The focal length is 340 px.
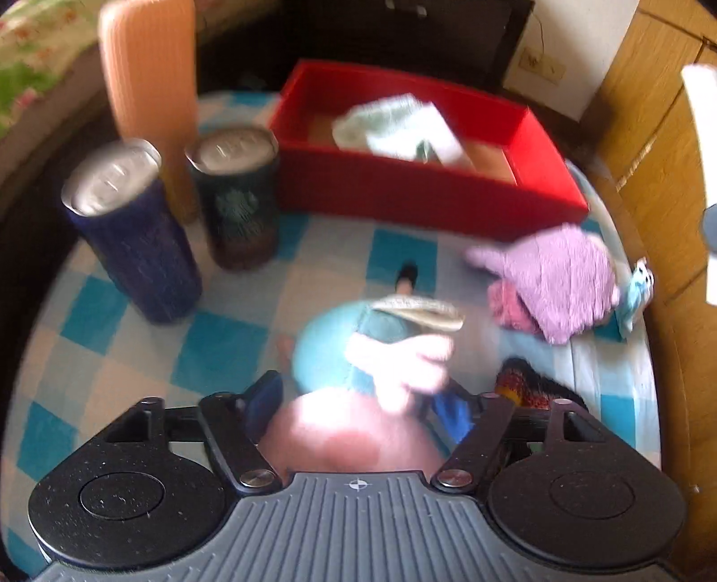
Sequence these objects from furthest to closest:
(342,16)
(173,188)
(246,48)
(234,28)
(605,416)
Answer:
(342,16) > (246,48) > (234,28) > (605,416) > (173,188)

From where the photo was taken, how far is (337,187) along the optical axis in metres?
0.234

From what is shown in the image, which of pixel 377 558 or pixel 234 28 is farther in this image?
pixel 234 28

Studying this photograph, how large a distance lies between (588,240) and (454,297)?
12.4cm

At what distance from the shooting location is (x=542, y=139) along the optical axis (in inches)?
11.97

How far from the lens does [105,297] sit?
203 millimetres

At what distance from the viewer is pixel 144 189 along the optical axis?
120mm

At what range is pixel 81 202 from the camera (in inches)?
4.29

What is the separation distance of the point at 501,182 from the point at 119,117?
25.2cm

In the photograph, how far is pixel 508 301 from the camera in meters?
0.220

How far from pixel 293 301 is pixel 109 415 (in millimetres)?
154

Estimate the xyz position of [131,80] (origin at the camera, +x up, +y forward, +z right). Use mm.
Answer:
(115, 114, -116)

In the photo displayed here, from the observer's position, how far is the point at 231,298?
0.223m

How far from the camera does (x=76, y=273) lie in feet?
0.677

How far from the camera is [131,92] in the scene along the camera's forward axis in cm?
12.0

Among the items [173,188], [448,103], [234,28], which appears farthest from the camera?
[234,28]

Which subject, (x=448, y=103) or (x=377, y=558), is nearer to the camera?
(x=377, y=558)

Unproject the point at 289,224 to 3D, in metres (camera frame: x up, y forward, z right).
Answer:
(0.064, 0.263, -0.055)

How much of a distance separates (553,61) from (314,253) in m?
1.197

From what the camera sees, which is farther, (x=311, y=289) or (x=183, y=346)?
(x=311, y=289)

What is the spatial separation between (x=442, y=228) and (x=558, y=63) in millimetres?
1121

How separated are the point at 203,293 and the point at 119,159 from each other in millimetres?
117

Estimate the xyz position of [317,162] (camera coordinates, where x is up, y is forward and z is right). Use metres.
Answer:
(0.094, 0.211, -0.027)
